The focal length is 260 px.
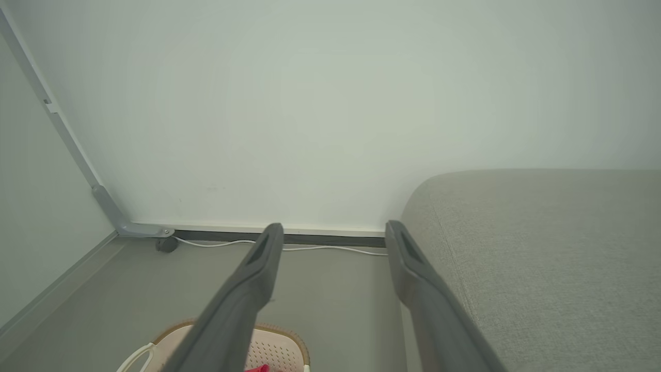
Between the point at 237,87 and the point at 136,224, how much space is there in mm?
649

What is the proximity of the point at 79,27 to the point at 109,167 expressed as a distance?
0.387 metres

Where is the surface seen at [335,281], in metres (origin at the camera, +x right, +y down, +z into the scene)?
(0.018, 0.214, 0.729)

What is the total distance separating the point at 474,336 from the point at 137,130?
0.896 m

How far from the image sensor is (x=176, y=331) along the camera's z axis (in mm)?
468

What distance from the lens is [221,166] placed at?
2.435 feet

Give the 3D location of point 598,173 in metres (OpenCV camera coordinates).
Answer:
(0.465, -0.056, 0.424)

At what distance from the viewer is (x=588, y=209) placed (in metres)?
0.335

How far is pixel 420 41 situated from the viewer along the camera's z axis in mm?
504

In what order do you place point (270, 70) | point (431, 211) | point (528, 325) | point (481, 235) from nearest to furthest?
point (528, 325) < point (481, 235) < point (431, 211) < point (270, 70)

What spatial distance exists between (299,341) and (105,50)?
2.597 feet

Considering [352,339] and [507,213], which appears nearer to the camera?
[507,213]

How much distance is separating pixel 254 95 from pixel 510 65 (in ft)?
1.829

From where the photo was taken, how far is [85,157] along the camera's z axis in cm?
77.1

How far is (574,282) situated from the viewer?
246mm

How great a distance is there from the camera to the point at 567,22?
443 mm

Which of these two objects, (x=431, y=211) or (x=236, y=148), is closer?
(x=431, y=211)

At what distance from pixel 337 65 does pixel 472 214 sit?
41.0 cm

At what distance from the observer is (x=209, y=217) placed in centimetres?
86.6

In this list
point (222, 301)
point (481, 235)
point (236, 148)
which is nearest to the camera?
point (222, 301)

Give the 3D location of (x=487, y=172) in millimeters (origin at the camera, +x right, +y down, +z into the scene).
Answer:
(309, -66, 498)

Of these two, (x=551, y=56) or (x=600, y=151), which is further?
(x=600, y=151)

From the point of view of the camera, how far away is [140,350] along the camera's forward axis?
41.9 centimetres
